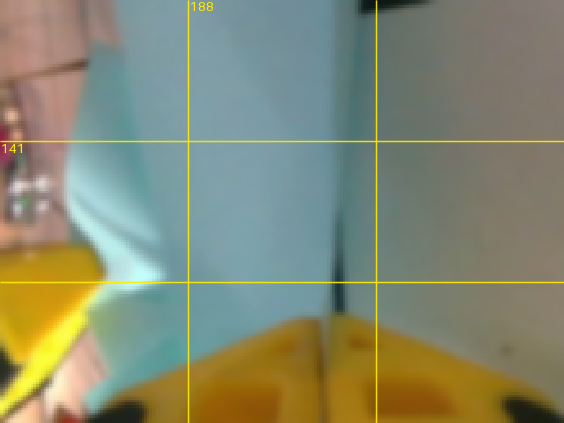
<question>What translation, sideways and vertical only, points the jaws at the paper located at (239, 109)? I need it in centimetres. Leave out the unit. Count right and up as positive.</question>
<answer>[-2, 2]</answer>
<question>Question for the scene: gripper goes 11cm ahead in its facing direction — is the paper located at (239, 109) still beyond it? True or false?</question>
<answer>false</answer>
